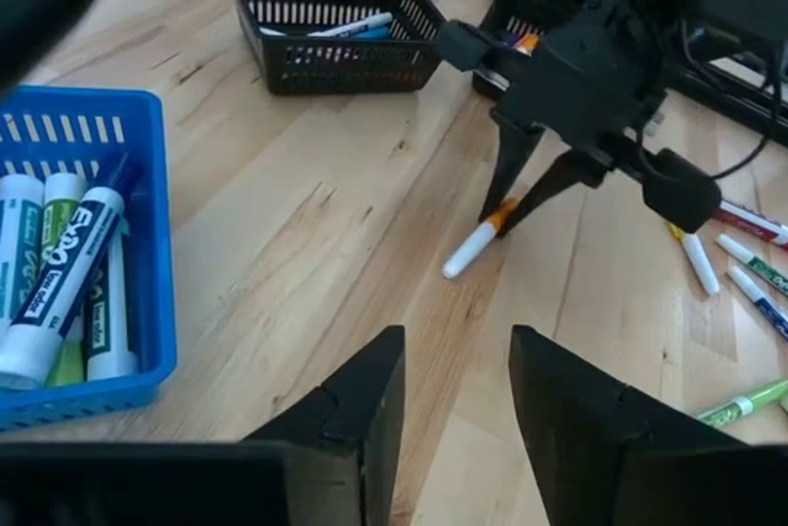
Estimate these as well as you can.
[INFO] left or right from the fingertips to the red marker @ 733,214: right
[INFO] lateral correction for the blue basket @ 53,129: left
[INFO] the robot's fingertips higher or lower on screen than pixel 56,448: higher
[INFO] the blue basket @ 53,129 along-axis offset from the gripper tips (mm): 138
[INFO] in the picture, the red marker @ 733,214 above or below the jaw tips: above
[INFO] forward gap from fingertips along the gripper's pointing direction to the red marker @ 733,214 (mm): 304
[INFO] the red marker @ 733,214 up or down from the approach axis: down
